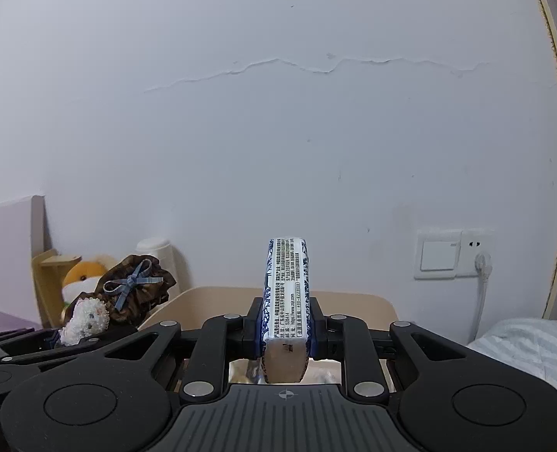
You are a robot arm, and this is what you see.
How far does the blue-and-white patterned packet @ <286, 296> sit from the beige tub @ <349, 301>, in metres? 0.291
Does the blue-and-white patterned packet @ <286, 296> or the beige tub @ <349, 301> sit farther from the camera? beige tub
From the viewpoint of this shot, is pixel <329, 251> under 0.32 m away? No.
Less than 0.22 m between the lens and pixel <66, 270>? No.
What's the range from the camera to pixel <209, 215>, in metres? 0.484
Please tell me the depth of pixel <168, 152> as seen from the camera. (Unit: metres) 0.466
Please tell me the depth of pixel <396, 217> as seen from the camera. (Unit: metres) 0.451
